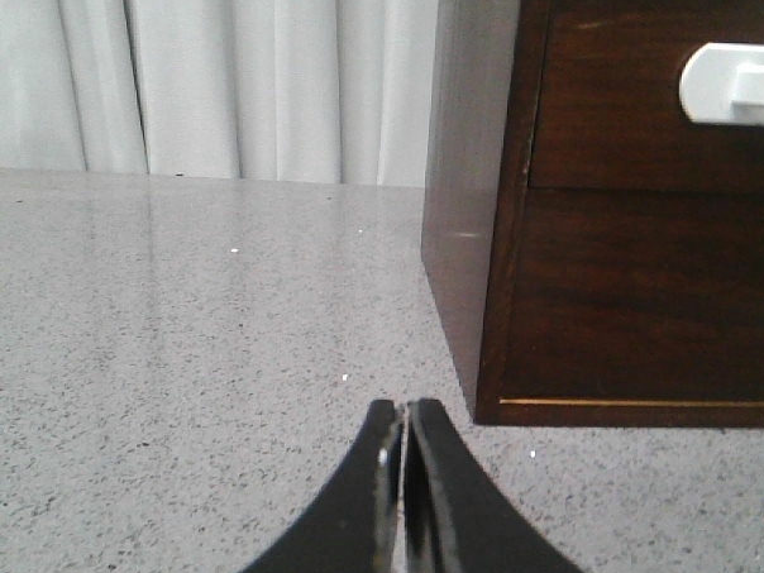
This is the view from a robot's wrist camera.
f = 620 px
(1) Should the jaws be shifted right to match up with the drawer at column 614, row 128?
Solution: Yep
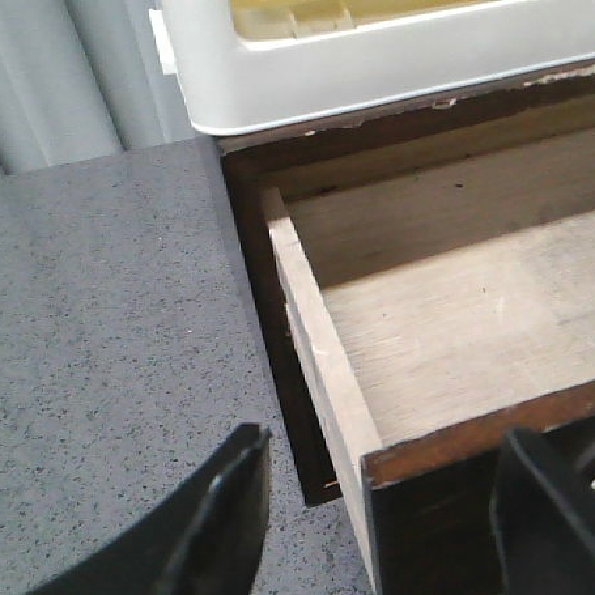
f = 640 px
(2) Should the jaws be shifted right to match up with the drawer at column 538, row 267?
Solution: Yep
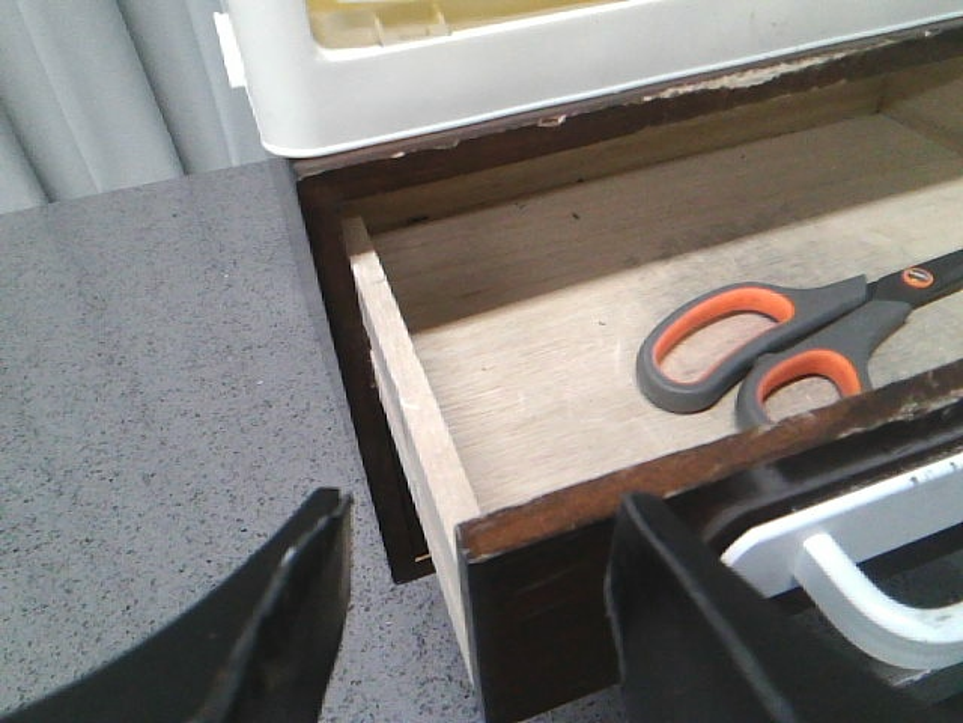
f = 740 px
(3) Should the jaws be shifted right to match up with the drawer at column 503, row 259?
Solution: Yep
